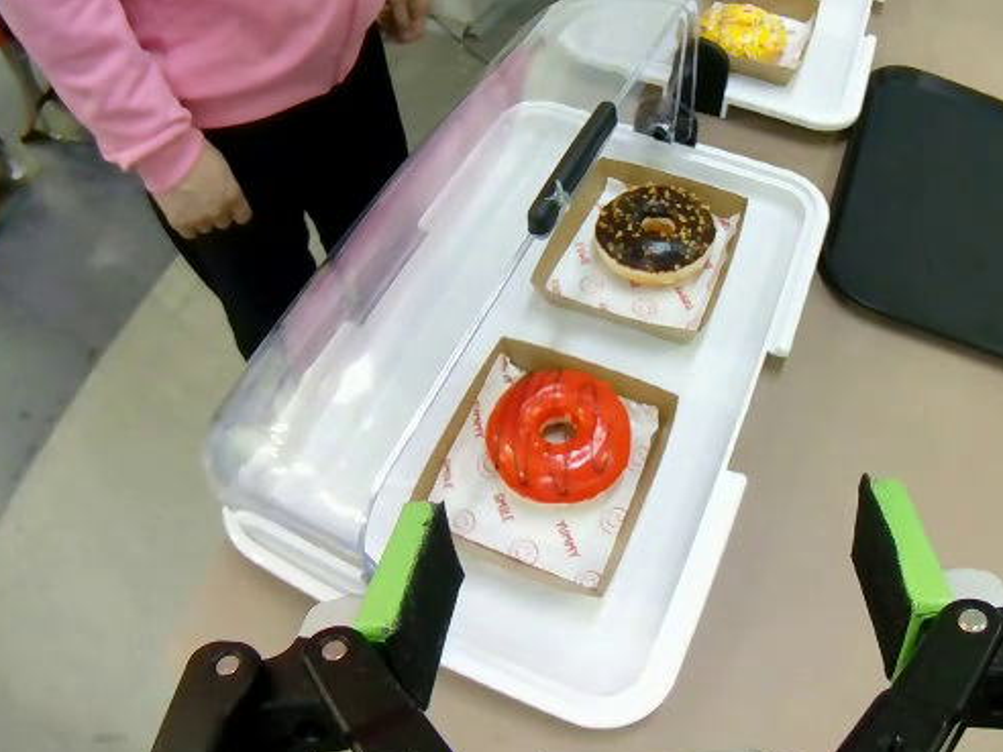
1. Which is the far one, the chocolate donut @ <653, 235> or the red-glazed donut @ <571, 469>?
the chocolate donut
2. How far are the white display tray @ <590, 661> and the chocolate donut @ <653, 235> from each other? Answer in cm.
approx. 31.7 centimeters
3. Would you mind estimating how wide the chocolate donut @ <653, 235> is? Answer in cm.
approx. 9.3 centimeters
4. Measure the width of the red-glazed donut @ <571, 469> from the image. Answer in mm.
approx. 91 millimeters
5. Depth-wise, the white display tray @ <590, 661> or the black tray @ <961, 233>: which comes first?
the white display tray
